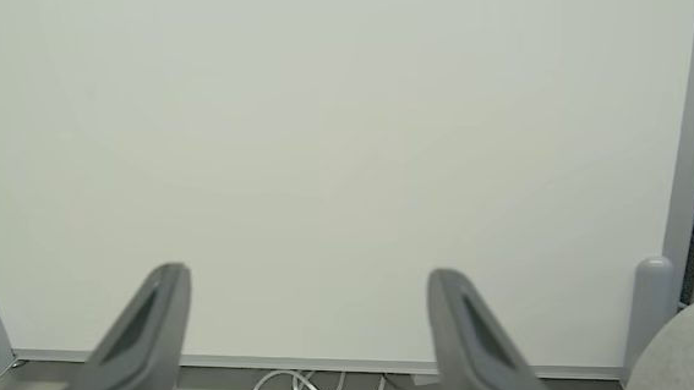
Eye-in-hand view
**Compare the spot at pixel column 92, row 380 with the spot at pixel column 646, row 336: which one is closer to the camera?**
It looks like the spot at pixel column 92, row 380 is nearer.

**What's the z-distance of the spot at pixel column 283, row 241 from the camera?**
The depth is 78.7 cm.

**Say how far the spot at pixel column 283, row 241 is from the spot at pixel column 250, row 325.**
Roughly 14.9 cm.

